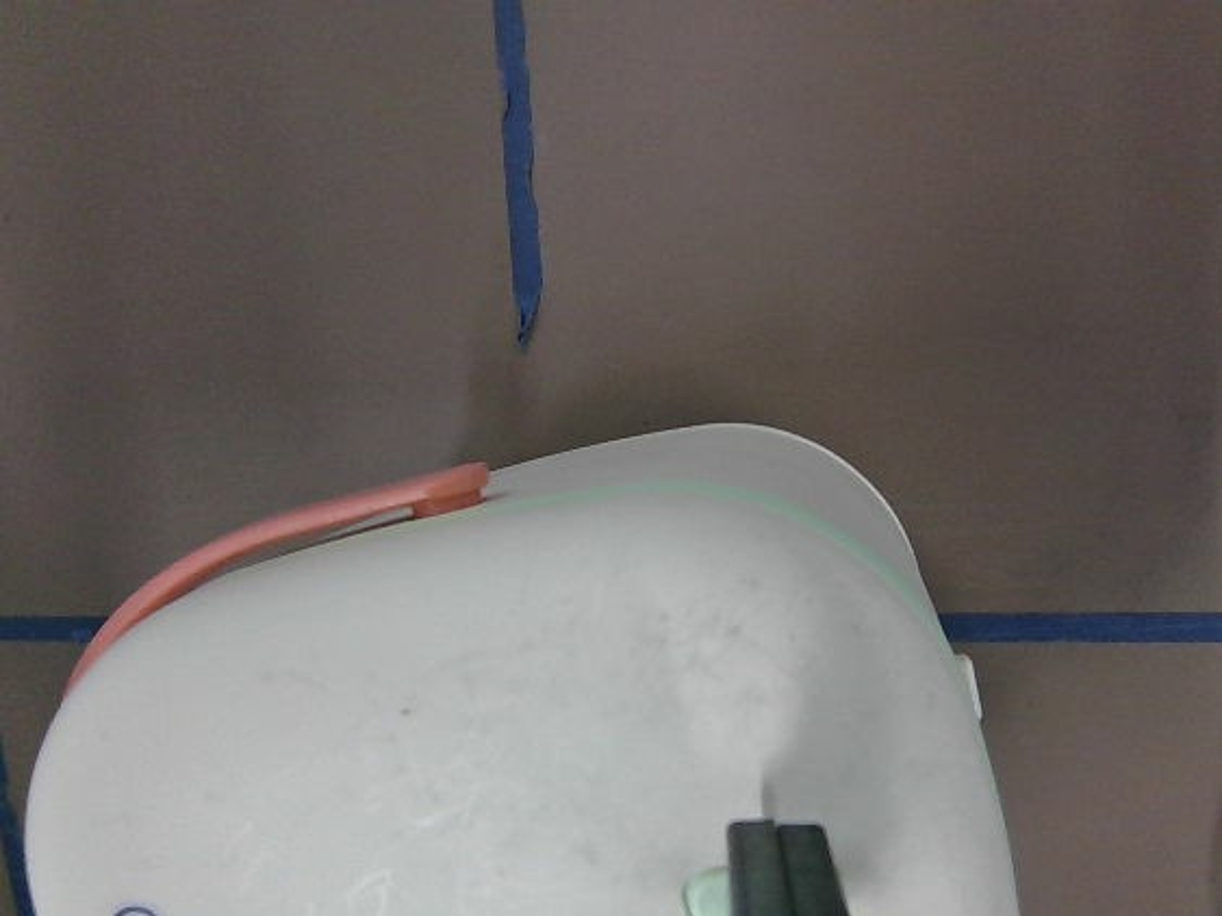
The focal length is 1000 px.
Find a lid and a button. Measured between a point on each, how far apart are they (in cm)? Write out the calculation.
Lid: pixel (545, 741), depth ≈ 16.2 cm
Button: pixel (708, 895), depth ≈ 16.2 cm
Offset in the image plane ≈ 3.6 cm
Depth offset = 16.2 − 16.2 = 0.0 cm
Distance = √(offset in the image plane² + depth offset²) = √(3.6² + 0.0²) = 3.6 cm
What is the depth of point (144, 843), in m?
0.177
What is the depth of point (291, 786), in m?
0.170
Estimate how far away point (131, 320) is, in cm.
35.4
